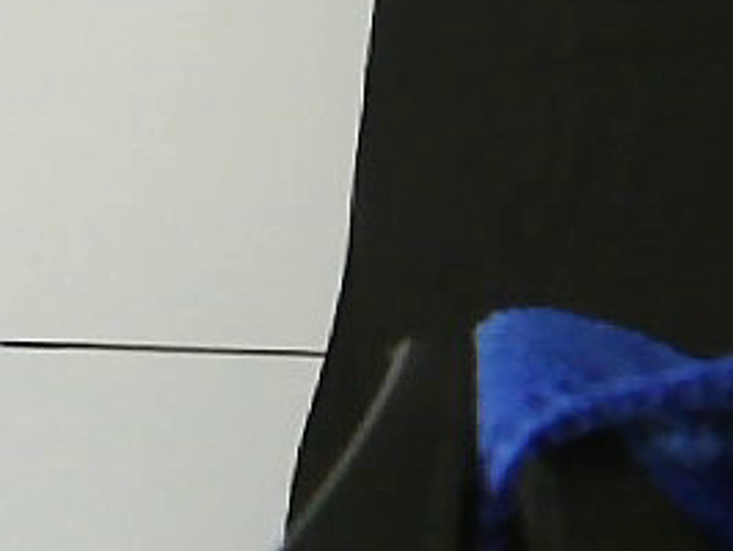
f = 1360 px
1. I'm trying to tell which is farther from the camera, the point at <84, 208> or the point at <398, 458>.
point at <84, 208>
2. I'm trying to tell which is farther from the camera, the point at <472, 17> or the point at <607, 144>.
point at <472, 17>
3. Please estimate how far the point at <84, 208> lies from the point at <607, 144>. Report lengths in mm.
427
4. Not the pixel distance, the real one: how far is the point at <472, 17> from the point at <144, 522>? Report lengths in mm.
479
